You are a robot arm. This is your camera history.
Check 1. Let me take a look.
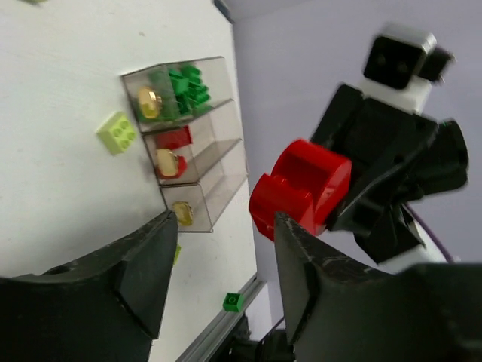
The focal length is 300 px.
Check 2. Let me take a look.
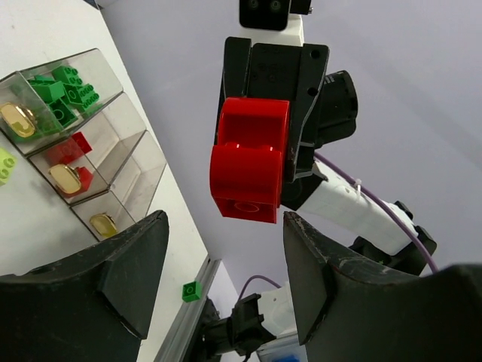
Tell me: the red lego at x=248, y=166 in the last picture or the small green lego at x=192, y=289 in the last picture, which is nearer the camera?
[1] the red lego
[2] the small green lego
1
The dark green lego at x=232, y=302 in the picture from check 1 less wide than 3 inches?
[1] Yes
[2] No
1
